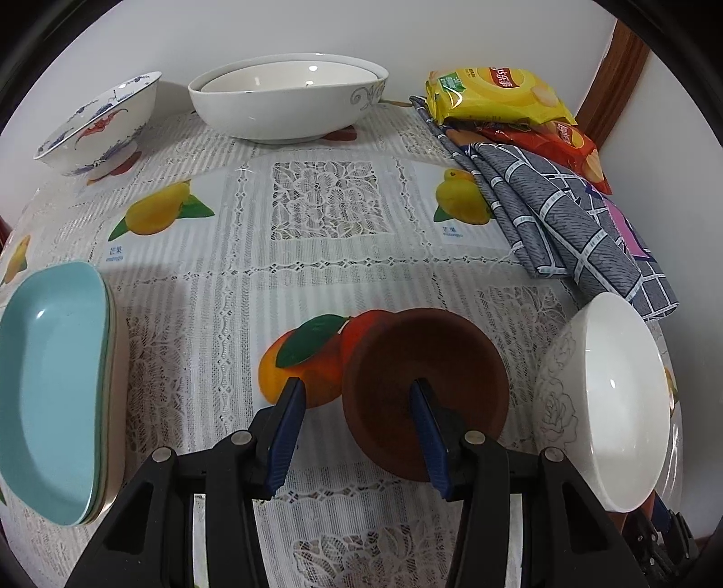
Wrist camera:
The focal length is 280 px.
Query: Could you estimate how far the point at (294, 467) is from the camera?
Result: 0.109 m
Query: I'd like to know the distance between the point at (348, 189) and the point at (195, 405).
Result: 0.171 m
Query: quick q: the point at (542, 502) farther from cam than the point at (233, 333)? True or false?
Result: False
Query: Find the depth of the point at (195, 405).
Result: 0.113 m
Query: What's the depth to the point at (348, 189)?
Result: 0.190 m
